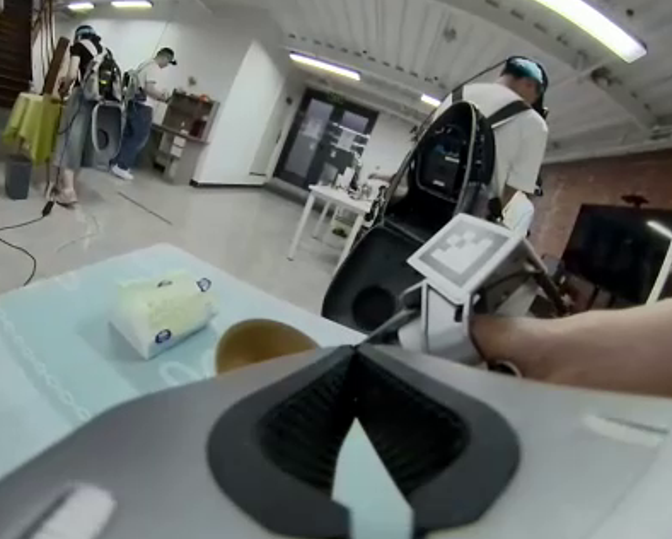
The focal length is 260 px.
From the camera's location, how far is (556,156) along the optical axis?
9.851ft

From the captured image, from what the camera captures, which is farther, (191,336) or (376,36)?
(376,36)

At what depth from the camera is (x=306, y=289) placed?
222.2cm

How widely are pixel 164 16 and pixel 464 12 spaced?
4786 mm

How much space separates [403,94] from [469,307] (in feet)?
15.929

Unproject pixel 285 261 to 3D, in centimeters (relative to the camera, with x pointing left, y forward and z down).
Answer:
(50.2, 255.4, -7.1)

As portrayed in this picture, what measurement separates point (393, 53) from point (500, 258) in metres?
4.155

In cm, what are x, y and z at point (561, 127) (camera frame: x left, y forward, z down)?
(-332.4, 260.4, -195.7)

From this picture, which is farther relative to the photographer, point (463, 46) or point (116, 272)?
point (463, 46)

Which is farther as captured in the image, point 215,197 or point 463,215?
point 215,197

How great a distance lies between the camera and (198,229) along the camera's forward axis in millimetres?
2353

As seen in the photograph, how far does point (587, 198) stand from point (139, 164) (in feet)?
20.496

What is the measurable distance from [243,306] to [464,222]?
0.434 metres

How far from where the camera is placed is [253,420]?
0.222ft

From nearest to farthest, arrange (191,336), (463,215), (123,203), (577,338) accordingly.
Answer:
(577,338)
(463,215)
(191,336)
(123,203)

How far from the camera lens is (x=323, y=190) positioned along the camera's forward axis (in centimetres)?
247.3

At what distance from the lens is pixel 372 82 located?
3749 millimetres

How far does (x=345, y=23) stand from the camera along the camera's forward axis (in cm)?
244.7

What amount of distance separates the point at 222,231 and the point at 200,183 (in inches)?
61.55

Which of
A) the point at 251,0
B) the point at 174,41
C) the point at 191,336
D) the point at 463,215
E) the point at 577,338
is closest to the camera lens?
the point at 577,338

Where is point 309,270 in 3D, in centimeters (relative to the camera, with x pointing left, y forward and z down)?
(26.6, 259.9, 1.2)

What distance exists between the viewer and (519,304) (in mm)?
184

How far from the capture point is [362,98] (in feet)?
13.228
